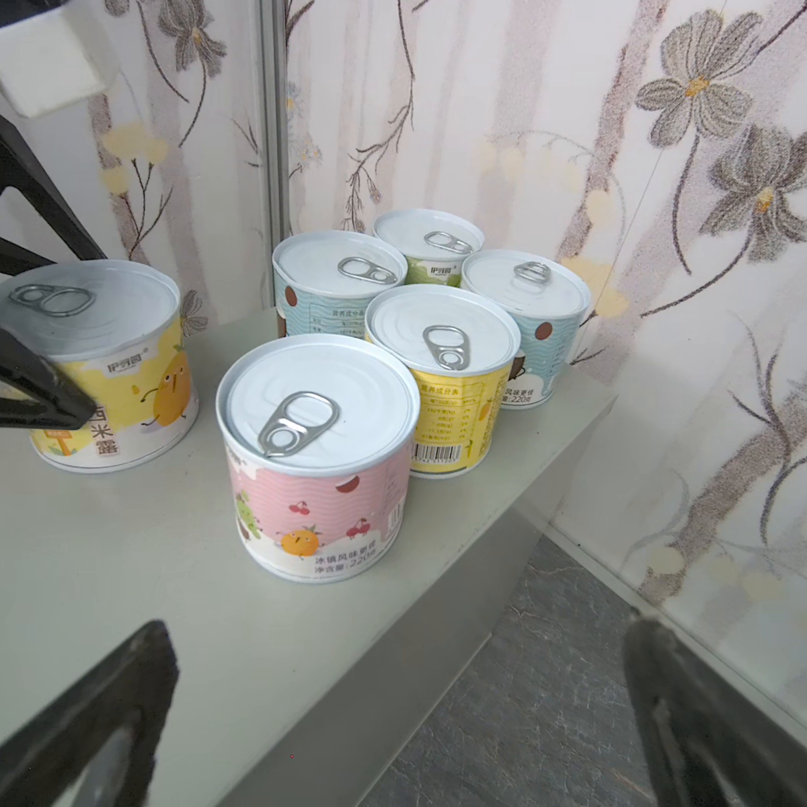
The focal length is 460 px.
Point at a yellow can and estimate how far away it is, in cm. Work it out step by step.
Position in the image: (147, 391)
Endpoints: (67, 264), (135, 466)
Size in the image = √((135 − 67)² + (466 − 264)²) = 213 px
Actual size ≈ 9.5 cm
Depth = focal length × actual size / size in the image = 460 × 9.5 / 213 = 20.5 cm
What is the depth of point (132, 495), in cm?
20.4
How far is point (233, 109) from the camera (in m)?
0.736
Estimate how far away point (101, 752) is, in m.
0.080
